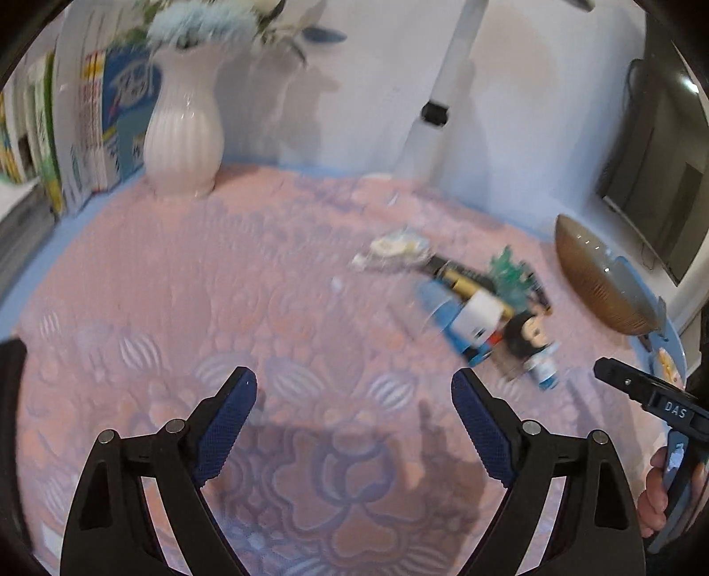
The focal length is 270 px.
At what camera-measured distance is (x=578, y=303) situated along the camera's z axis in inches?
11.66

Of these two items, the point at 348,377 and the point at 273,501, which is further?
the point at 348,377

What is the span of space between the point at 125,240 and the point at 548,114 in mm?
626

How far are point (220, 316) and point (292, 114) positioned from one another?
33.1 centimetres

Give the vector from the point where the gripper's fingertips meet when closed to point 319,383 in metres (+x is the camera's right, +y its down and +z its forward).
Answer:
(-0.018, 0.014, 0.016)

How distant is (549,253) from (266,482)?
49.7cm

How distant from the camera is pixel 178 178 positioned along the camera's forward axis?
21.3 centimetres

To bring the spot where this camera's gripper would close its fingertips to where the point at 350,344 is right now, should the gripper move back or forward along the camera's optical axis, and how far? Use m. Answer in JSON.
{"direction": "forward", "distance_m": 0.040}

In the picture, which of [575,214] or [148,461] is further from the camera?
[575,214]

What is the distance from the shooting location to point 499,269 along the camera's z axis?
9.55 inches

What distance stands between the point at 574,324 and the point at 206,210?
1.437 ft

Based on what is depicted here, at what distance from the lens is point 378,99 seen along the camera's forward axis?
0.320 metres

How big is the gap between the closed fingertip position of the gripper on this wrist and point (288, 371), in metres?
0.039

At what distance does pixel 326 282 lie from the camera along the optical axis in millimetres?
203

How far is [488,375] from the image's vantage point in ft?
0.580

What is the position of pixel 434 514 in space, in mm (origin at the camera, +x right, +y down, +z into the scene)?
(43, 113, 103)

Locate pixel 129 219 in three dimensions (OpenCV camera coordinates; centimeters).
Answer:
(-22.2, -7.7, 19.6)

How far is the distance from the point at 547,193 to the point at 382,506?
58.8 cm

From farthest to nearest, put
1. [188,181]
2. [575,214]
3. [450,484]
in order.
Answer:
[575,214] > [188,181] > [450,484]

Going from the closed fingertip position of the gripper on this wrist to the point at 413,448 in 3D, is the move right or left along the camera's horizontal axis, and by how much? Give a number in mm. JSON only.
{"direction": "right", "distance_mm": 34}

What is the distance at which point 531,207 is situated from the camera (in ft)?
1.469

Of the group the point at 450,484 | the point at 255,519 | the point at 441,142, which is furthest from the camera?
the point at 441,142

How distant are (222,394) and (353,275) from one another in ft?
0.487

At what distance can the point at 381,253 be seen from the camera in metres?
0.221

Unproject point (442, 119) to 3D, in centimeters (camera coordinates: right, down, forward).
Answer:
(11.3, -22.1, 27.5)

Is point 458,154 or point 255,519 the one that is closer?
point 255,519

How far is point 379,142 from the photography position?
372 millimetres
